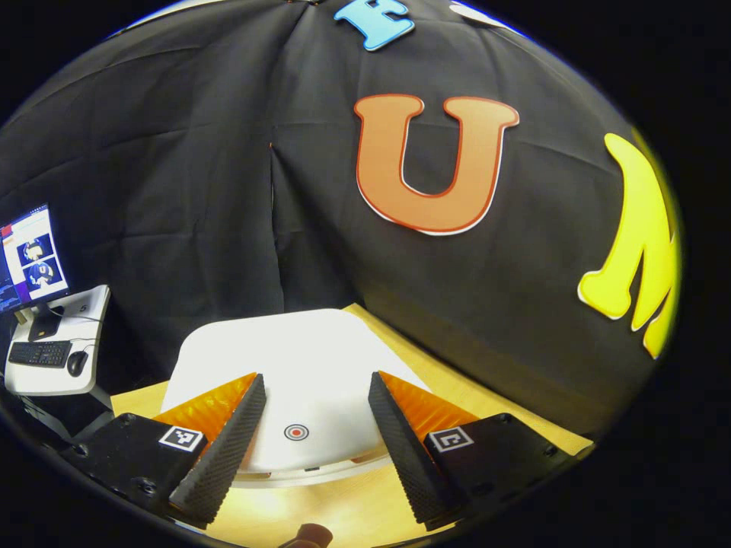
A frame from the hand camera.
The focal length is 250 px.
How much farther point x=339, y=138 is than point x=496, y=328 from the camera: 3.1 inches.
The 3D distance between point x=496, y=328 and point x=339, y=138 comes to 22.3 inches.
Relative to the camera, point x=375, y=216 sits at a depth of 19.6 inches.
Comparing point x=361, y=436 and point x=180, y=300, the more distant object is point x=180, y=300.
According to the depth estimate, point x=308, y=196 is 23.6 inches from the camera.
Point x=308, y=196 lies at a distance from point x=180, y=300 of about 23.0 inches.
